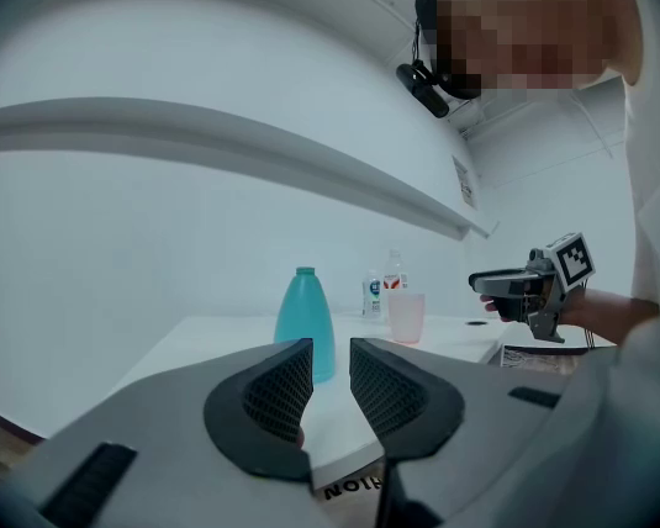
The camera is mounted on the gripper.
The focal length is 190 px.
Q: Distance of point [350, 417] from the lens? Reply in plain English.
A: Point [350, 417] appears at a camera distance of 14.5 cm.
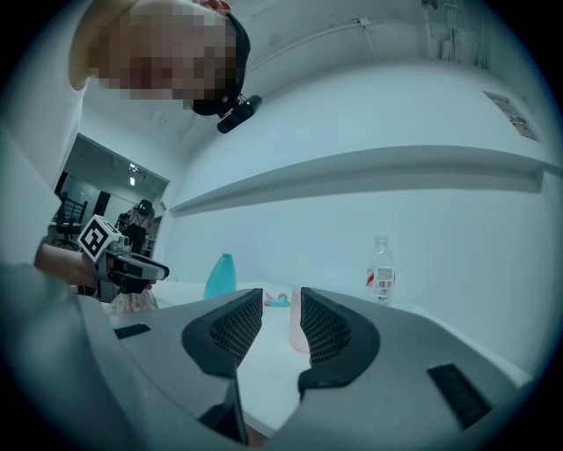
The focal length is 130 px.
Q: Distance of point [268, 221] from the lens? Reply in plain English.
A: Point [268, 221] appears at a camera distance of 100.7 cm.
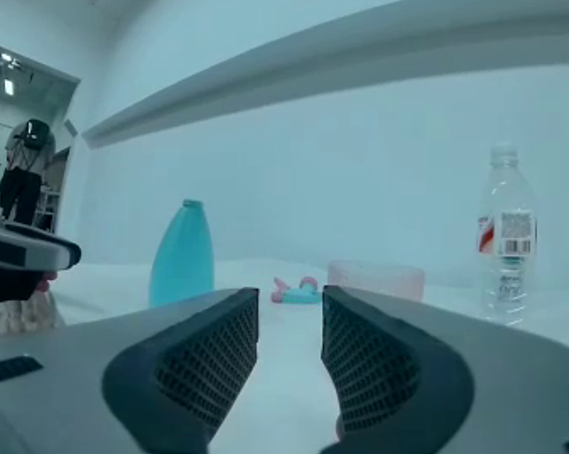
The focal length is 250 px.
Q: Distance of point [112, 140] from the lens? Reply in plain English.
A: Point [112, 140] appears at a camera distance of 206.2 cm.
